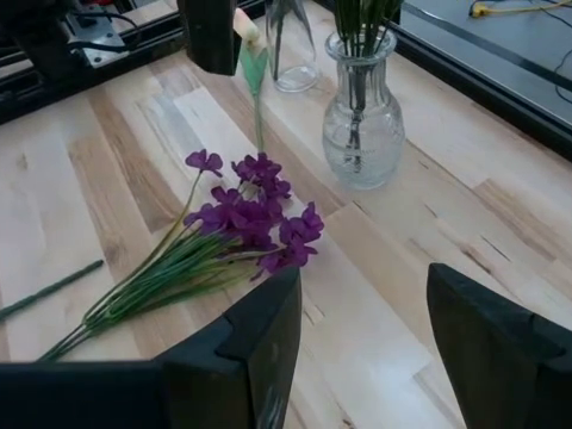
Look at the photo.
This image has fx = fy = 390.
Need to know if the spot at pixel [238, 192] is further from the camera than the spot at pixel [467, 254]. Return a boolean.
=> True
Need to know if the spot at pixel [176, 110] is further from the camera than the spot at pixel [347, 131]. Return a boolean.
=> True
Need to know if the spot at pixel [296, 97] is further from the camera than the spot at pixel [508, 136]. Return a boolean.
=> True
